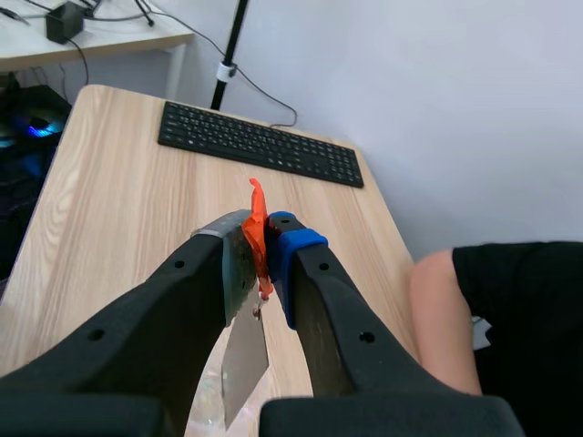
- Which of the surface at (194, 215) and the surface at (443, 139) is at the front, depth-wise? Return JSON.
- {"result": "surface at (194, 215)"}
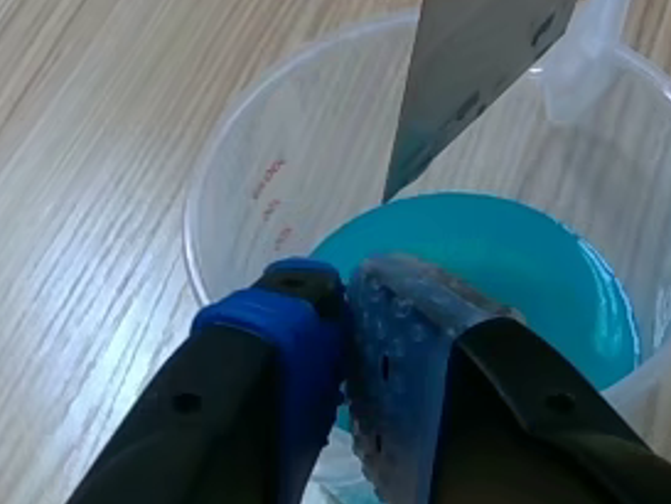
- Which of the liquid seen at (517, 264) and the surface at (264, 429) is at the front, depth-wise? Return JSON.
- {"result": "surface at (264, 429)"}
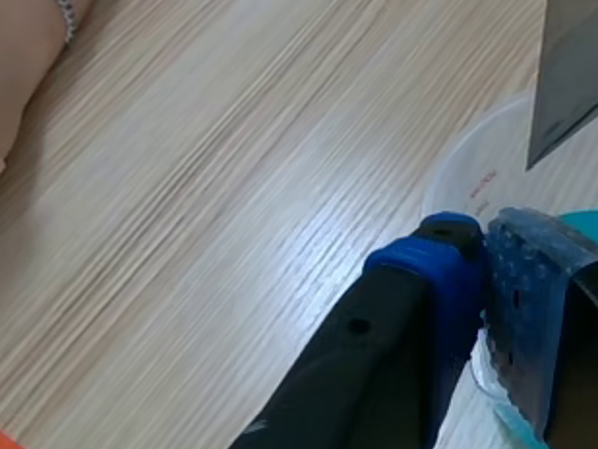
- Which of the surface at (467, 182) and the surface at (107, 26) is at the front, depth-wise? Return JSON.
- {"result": "surface at (467, 182)"}
